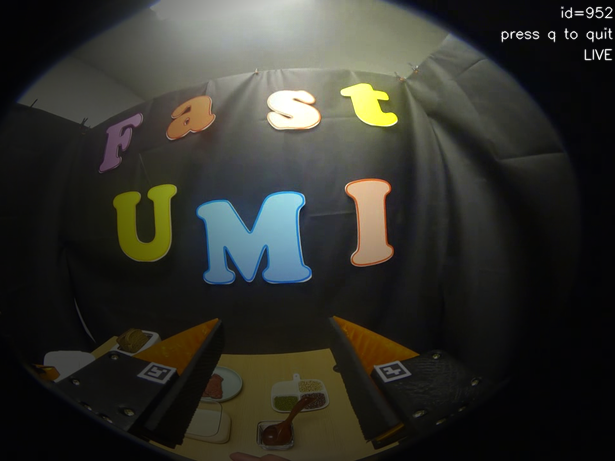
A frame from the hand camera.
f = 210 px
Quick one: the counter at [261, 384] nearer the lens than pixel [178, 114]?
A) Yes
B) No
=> A
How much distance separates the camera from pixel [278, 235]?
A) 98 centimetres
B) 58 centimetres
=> B
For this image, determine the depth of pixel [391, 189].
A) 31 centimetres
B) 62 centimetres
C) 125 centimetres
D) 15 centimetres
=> B
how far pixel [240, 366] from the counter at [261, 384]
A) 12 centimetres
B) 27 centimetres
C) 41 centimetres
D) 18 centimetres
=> A
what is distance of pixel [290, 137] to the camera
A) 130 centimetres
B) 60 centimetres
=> B
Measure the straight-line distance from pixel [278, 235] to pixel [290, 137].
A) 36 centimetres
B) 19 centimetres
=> A
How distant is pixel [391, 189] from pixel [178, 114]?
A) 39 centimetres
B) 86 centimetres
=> B
